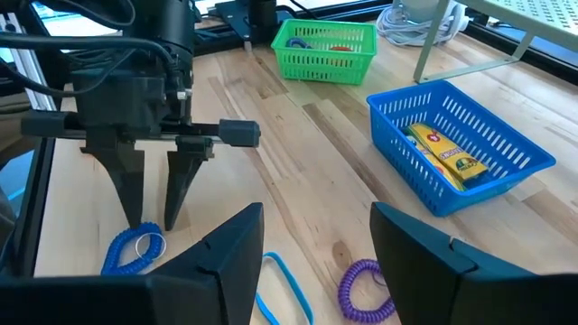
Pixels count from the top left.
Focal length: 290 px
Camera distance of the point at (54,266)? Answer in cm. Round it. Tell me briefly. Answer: Approximately 25 cm.
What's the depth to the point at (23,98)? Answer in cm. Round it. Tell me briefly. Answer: 45 cm or so.
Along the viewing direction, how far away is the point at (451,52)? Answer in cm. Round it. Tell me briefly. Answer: Its depth is about 53 cm.
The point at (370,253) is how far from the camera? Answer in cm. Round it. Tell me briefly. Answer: The camera is 26 cm from the point at (370,253).
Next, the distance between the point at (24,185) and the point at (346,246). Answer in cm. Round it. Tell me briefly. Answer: roughly 37 cm
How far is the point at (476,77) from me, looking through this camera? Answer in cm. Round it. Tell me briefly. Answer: Somewhere near 47 cm.
